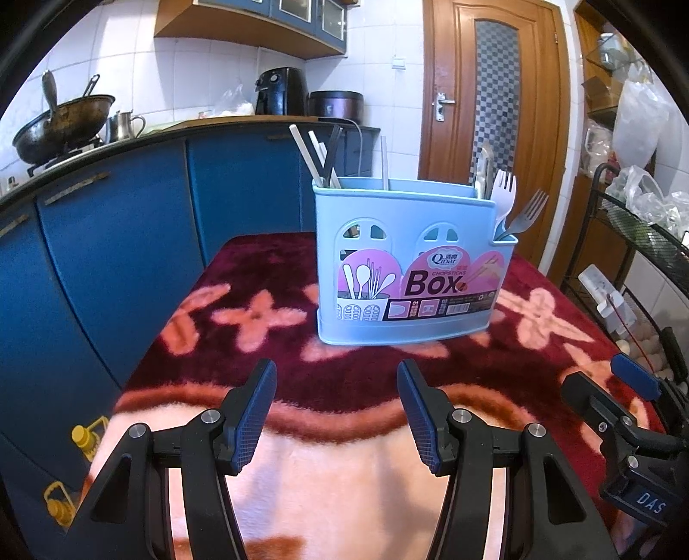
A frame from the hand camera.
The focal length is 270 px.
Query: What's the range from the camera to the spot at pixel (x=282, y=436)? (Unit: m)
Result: It's about 0.156 m away.
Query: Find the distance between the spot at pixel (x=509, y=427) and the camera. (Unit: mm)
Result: Roughly 153 mm from the viewpoint.
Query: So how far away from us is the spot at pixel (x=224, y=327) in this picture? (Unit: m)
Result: That's 0.258 m.
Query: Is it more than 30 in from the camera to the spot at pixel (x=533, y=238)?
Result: yes
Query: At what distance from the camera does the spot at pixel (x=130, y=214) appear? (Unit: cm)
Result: Somewhere near 41.7 cm.
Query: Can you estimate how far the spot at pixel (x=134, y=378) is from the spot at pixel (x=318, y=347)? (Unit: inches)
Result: I'd say 7.1 in.
